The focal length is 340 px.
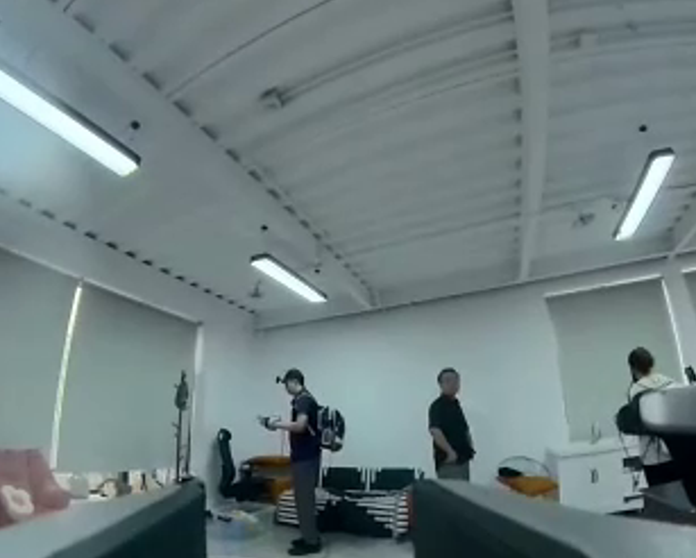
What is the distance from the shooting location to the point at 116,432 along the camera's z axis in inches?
111.98

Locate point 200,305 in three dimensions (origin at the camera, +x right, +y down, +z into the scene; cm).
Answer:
(-194.3, 32.2, 422.9)

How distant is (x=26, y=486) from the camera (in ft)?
5.231

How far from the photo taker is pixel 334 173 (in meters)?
2.452

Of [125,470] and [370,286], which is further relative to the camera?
[370,286]

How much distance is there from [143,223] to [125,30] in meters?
1.811

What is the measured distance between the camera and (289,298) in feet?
15.208

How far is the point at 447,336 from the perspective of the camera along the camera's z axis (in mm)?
4088

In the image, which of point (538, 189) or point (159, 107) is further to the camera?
point (538, 189)

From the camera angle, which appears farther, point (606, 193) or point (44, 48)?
point (606, 193)

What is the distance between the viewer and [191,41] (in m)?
1.440

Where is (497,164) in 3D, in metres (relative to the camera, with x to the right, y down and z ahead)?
(1.095, -0.847, 2.399)

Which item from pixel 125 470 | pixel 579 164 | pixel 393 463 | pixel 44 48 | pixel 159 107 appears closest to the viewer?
pixel 44 48

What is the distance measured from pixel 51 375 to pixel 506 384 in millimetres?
4742

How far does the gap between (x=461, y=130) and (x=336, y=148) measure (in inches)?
31.93

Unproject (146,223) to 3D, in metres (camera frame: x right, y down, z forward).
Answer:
(-1.812, -0.544, 2.782)

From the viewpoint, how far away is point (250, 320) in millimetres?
5129

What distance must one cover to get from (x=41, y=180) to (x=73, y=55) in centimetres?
141.8

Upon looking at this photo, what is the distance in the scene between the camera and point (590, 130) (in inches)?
80.53

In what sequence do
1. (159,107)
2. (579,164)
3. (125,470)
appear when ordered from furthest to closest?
(125,470), (579,164), (159,107)

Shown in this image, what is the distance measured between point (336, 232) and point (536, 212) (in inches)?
67.70

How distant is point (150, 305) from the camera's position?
3.570 metres

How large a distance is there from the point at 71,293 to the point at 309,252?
243.6 centimetres
